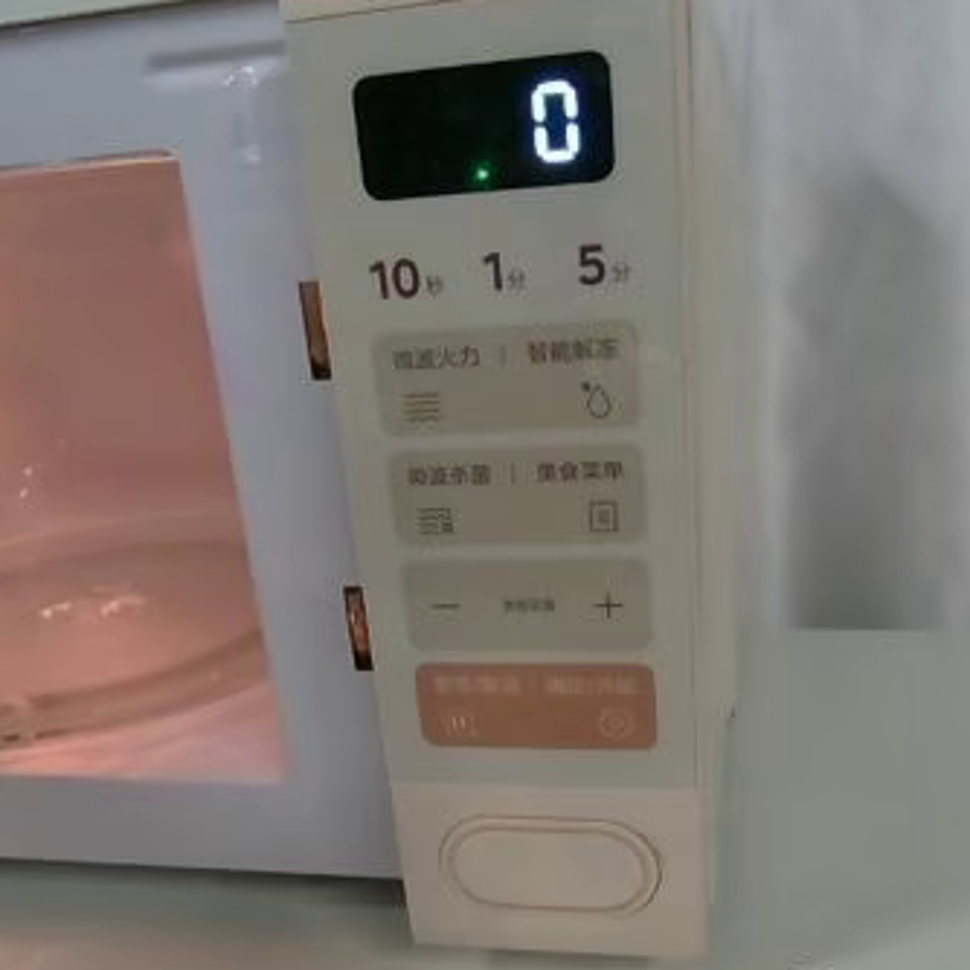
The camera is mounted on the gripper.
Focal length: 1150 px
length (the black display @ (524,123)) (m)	0.052
